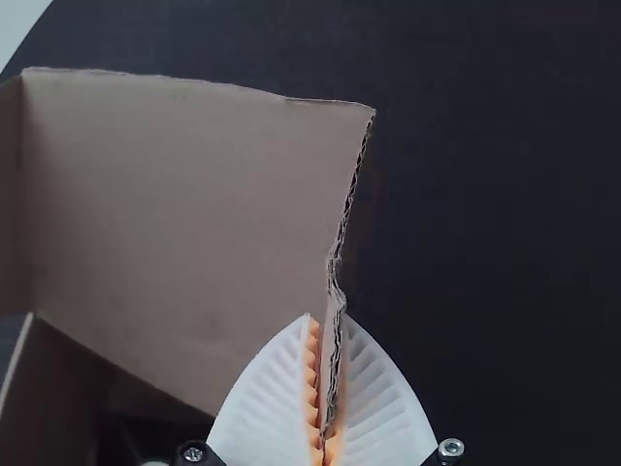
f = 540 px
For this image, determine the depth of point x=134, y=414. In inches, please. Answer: 11.9
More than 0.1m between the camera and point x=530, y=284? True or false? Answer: true
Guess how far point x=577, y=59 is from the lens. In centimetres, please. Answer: 33.6
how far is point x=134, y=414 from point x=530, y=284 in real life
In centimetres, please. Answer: 25.1
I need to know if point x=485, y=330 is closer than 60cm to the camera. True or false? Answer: true
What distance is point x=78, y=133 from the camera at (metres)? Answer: 0.215
